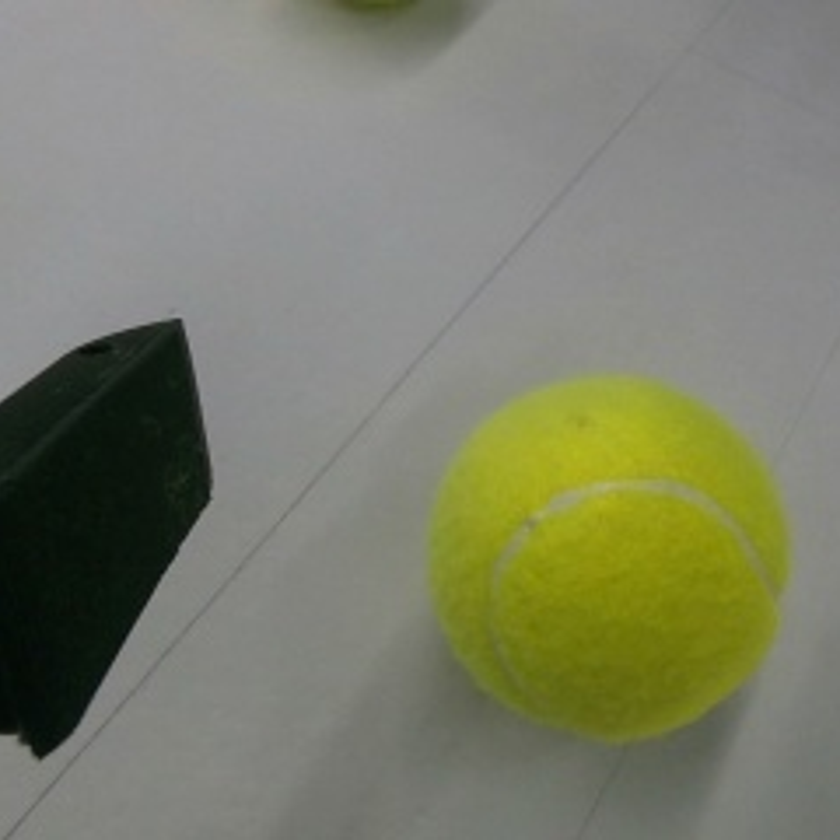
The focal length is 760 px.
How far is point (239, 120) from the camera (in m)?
0.236
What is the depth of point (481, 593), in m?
0.122
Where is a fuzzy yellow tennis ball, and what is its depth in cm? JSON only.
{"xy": [610, 554], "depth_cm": 11.4}
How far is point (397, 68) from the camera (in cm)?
25.3
